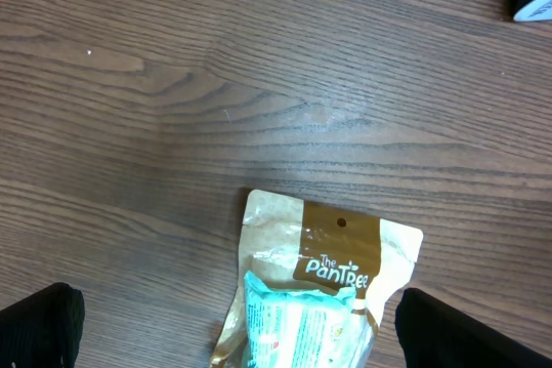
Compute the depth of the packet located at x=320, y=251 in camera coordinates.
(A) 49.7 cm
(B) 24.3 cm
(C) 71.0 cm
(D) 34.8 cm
B
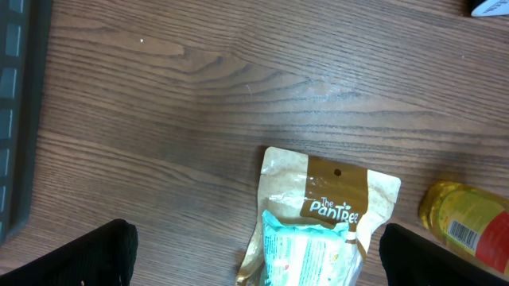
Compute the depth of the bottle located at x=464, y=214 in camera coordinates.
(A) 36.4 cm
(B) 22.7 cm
B
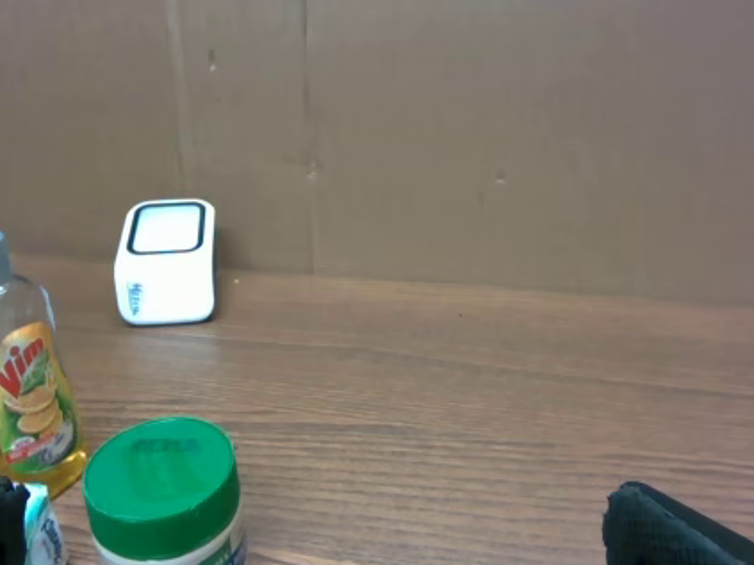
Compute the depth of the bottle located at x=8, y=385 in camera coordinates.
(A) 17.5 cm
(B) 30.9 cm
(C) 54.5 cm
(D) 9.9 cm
B
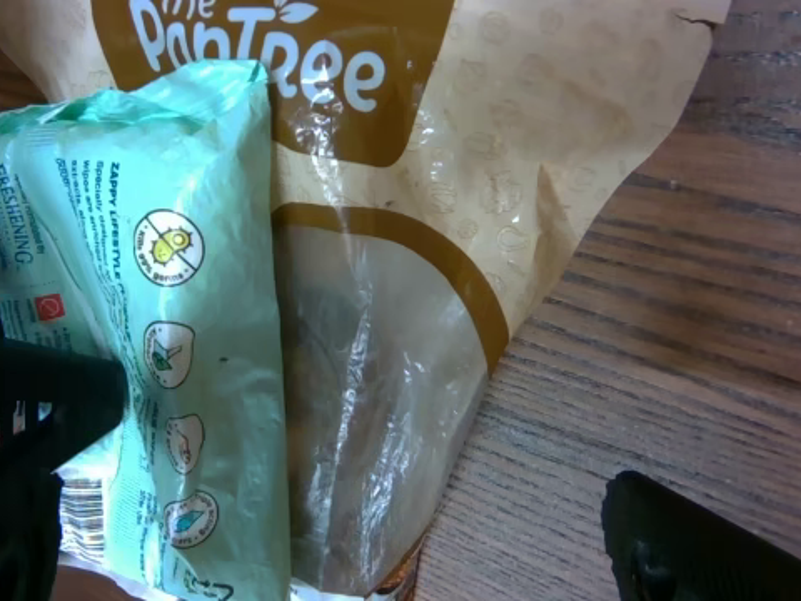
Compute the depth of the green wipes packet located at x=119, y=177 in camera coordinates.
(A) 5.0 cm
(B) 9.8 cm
B
